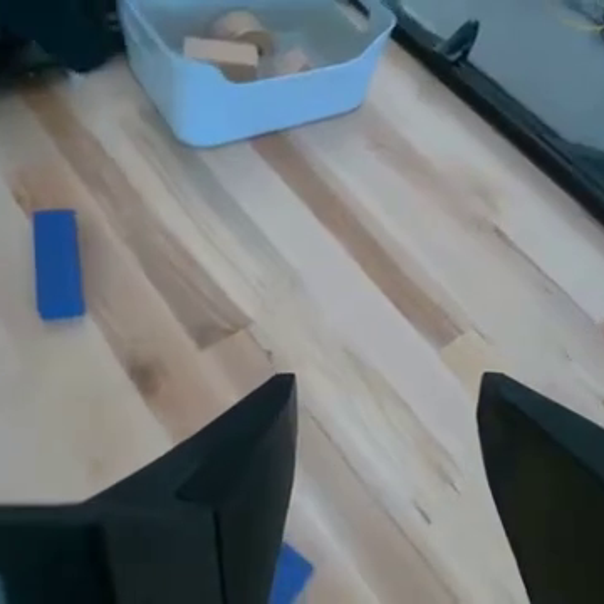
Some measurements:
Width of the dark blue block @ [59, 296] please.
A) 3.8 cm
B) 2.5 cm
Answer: B
